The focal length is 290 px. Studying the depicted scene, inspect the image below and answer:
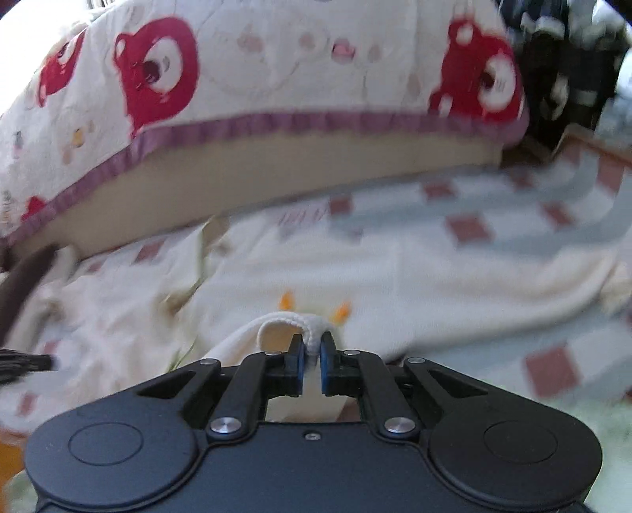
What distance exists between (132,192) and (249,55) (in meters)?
0.378

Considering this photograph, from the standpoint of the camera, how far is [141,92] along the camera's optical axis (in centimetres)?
38.7

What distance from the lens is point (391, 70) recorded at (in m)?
0.400

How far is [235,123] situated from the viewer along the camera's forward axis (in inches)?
18.29

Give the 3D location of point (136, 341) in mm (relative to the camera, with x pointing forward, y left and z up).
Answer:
(333, 232, -90)

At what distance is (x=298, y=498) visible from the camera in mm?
39

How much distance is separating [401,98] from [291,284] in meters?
0.377

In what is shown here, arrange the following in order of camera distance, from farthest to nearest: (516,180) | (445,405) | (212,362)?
(516,180) → (212,362) → (445,405)

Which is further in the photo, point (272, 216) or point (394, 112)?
point (272, 216)

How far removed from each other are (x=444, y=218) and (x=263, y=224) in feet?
0.943

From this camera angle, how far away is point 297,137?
1.610ft

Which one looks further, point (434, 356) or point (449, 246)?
point (449, 246)

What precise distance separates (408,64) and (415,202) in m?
0.253

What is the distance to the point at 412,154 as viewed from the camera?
515 mm

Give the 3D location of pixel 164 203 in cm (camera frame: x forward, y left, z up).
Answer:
(56.7, 31.9, 15.2)

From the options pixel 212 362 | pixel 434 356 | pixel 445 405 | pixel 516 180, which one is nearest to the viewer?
pixel 445 405

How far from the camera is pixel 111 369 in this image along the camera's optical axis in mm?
320

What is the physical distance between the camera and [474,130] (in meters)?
0.457

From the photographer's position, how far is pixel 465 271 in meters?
0.337

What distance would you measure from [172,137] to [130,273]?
0.276 m

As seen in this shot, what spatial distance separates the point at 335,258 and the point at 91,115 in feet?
1.902

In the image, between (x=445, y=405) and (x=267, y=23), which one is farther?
(x=267, y=23)

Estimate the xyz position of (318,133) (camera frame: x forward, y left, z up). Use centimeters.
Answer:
(48.5, -1.1, 25.2)
